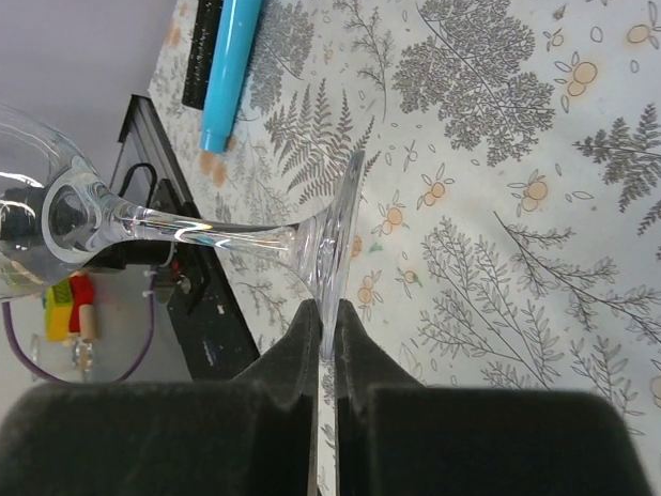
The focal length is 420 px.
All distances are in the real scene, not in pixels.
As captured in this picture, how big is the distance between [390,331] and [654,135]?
7.02 inches

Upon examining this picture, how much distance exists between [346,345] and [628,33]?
203 millimetres

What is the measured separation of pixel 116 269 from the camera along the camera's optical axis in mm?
481

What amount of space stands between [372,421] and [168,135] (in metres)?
0.627

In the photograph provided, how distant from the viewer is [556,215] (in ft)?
0.690

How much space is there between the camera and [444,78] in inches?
10.40

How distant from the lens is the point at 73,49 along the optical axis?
61.3cm

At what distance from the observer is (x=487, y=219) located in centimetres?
23.8

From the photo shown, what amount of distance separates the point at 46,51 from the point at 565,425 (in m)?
0.767

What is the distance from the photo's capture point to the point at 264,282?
0.397m

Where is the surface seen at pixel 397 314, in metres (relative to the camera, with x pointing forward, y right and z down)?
(0.281, 0.045, 0.045)

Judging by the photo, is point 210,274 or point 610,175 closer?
point 610,175

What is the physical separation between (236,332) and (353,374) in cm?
37.7

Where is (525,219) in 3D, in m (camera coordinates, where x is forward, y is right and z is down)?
(0.222, 0.104, -0.015)

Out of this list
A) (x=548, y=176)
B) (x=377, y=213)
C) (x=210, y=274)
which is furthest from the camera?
(x=210, y=274)

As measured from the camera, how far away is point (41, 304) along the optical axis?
886mm

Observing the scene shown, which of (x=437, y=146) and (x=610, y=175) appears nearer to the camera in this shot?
(x=610, y=175)

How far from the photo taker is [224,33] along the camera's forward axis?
41.1 cm

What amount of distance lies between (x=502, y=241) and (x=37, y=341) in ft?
3.032

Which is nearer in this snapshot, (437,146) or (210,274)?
(437,146)

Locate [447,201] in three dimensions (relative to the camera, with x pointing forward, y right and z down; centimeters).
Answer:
(25.8, 7.2, -2.8)

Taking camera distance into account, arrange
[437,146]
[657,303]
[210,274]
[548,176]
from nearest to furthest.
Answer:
[657,303]
[548,176]
[437,146]
[210,274]

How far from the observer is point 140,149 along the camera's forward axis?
0.679 meters
